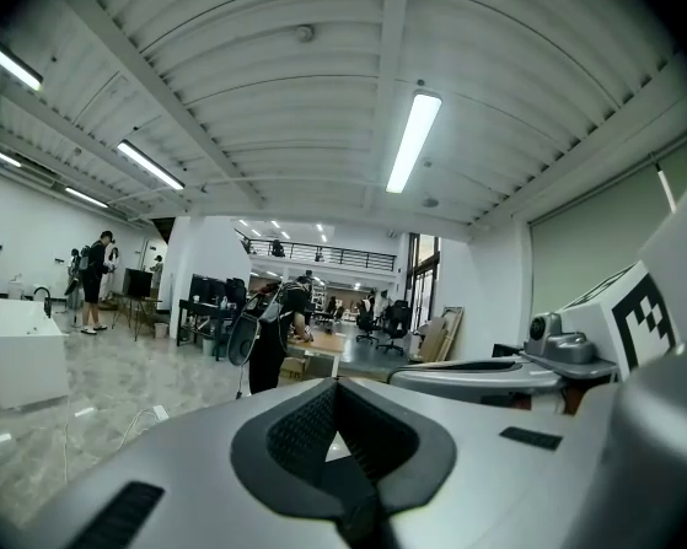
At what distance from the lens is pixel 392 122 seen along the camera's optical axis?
1497mm

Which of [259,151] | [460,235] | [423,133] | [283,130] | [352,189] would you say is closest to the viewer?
[423,133]

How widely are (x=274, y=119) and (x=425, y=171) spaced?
183.3cm

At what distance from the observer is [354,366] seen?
2.868m

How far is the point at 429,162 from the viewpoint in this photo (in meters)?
1.933

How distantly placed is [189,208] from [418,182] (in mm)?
4373

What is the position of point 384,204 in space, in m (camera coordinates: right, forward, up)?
(0.697, 3.092, 1.207)

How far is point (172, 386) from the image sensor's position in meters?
1.403

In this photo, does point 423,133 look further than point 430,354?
No

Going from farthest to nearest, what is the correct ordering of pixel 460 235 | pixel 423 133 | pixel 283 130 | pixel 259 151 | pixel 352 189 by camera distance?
pixel 460 235
pixel 352 189
pixel 259 151
pixel 283 130
pixel 423 133

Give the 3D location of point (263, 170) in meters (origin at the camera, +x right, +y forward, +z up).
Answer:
(-1.124, 2.374, 1.520)

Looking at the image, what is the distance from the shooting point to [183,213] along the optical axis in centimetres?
320.3

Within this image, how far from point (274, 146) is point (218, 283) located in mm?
3763

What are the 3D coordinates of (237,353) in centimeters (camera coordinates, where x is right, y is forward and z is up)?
(-98.2, 148.8, -72.4)

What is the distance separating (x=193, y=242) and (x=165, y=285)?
51.39 inches

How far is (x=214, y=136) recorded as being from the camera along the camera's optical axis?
167.3cm

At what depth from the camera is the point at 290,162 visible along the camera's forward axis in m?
2.214

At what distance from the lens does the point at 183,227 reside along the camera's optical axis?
11.037 feet

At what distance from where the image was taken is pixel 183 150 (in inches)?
70.32

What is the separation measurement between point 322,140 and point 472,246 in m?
3.135

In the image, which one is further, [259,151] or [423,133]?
[259,151]

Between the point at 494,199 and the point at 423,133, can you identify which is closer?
the point at 423,133

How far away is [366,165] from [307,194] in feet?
4.076
